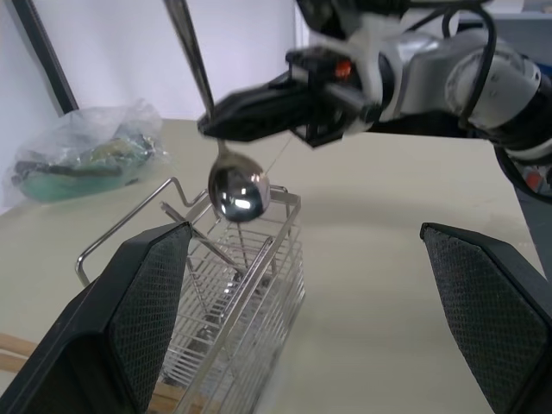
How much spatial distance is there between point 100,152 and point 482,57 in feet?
1.812

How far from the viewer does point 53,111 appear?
83.0cm

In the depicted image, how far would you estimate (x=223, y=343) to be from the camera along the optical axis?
19.0cm

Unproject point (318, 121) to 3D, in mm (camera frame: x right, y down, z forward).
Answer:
(30, -62, 241)

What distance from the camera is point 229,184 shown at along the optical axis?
212 millimetres

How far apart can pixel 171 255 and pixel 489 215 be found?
490mm

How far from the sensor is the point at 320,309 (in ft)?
1.166

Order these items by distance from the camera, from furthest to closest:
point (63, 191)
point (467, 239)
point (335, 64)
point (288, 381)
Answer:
point (63, 191), point (288, 381), point (335, 64), point (467, 239)

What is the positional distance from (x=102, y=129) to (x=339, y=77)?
0.567 meters

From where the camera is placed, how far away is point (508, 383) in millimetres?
65

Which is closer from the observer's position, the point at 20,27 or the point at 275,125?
the point at 275,125

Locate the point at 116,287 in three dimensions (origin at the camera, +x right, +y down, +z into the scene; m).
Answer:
(-0.030, 0.015, 0.064)

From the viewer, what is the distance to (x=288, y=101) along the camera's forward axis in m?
0.224

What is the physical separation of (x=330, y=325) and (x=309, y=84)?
0.232 metres

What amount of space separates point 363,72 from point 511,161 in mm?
176

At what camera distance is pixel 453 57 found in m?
0.239

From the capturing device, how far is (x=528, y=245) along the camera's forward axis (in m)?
0.405

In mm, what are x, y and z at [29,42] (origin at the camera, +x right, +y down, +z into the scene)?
(-558, -377, 764)

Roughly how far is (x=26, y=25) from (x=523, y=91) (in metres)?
0.952

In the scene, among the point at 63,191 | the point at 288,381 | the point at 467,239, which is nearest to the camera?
the point at 467,239

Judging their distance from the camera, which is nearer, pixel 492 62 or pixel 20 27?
pixel 492 62

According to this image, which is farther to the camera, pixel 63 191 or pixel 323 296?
pixel 63 191

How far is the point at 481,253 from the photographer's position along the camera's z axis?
0.074 m
